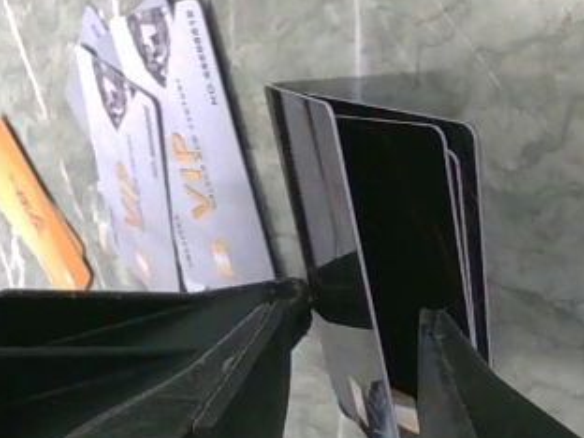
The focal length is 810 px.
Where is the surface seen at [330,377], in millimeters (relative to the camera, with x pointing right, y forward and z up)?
(11, 224, -43)

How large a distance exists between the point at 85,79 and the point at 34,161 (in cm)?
9.4

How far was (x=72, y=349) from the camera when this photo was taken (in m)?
0.194

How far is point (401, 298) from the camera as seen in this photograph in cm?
17.8

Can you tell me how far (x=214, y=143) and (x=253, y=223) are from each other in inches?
0.97

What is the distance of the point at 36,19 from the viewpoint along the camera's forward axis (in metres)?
0.303

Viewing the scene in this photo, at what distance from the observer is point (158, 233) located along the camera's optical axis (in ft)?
0.919

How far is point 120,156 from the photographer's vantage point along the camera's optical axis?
282mm

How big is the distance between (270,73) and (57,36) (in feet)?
0.412

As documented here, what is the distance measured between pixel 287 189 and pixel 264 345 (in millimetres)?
94

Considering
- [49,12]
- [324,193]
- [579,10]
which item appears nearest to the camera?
[579,10]

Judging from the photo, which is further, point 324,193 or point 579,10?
point 324,193

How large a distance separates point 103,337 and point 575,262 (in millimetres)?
119

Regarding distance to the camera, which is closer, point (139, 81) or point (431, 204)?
point (431, 204)

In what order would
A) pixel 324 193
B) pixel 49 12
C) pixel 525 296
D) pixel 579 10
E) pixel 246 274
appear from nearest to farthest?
pixel 579 10, pixel 525 296, pixel 324 193, pixel 246 274, pixel 49 12

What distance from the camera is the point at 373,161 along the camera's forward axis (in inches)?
6.69

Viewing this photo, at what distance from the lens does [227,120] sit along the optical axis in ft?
0.713

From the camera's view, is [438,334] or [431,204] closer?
[438,334]

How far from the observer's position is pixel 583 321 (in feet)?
0.477

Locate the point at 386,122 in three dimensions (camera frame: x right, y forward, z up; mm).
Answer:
(20, 165, 20)

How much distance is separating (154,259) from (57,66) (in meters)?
0.079

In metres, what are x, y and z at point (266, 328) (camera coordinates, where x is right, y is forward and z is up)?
(-0.004, 0.130, -0.017)

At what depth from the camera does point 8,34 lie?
13.06 inches
